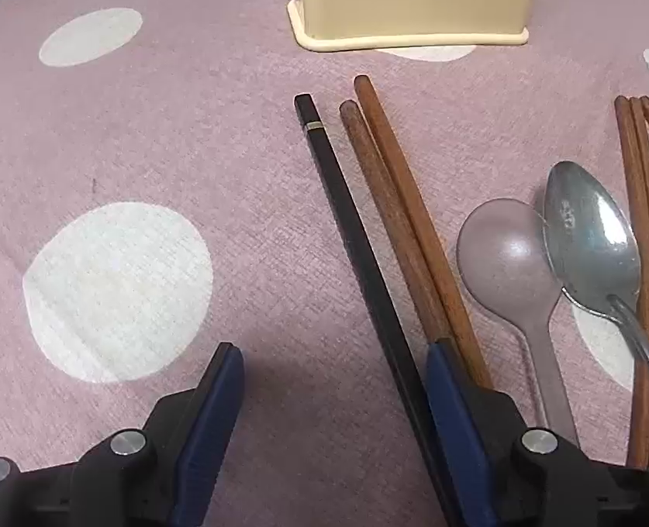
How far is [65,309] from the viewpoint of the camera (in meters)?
0.14

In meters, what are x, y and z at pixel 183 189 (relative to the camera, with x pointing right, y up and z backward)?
(-0.052, 0.027, -0.168)

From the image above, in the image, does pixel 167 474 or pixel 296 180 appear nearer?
pixel 167 474

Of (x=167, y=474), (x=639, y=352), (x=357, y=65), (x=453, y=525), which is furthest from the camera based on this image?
(x=357, y=65)

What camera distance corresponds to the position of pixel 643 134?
7.23 inches

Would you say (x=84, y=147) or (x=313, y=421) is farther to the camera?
(x=84, y=147)

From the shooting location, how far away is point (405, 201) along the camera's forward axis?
0.526 feet

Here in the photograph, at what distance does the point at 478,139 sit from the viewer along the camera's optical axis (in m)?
0.18

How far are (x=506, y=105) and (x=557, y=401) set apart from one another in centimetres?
13.6

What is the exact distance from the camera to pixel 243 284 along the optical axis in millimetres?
146

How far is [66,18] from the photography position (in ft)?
0.85

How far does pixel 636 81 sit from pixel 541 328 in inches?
7.45

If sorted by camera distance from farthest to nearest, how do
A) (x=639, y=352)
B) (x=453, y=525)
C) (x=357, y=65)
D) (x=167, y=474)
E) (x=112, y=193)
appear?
1. (x=357, y=65)
2. (x=112, y=193)
3. (x=639, y=352)
4. (x=453, y=525)
5. (x=167, y=474)

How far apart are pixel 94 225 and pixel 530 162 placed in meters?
0.17

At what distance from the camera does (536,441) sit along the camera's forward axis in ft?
0.24

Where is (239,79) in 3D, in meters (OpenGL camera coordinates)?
(-0.040, 0.085, -0.206)

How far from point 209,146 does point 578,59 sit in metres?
0.21

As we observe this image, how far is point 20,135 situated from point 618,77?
32.0cm

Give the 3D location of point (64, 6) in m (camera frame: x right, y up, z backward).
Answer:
(-0.191, 0.182, -0.270)

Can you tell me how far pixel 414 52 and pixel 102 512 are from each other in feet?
0.75

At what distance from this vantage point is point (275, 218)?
160 millimetres

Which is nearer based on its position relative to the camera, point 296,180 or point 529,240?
point 529,240

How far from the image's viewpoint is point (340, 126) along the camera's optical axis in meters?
0.19
